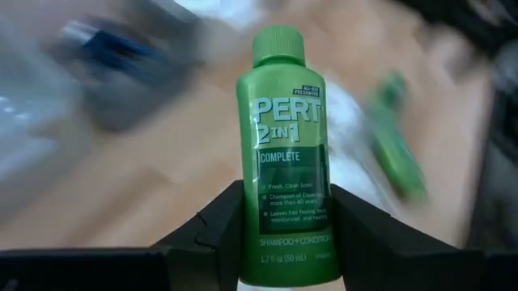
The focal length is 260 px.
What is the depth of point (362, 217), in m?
0.07
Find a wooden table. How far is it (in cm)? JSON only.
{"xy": [162, 162], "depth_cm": 27.2}
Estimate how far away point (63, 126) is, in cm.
26.8
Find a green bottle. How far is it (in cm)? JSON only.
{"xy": [282, 153], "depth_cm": 8.6}
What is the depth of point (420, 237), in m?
0.06
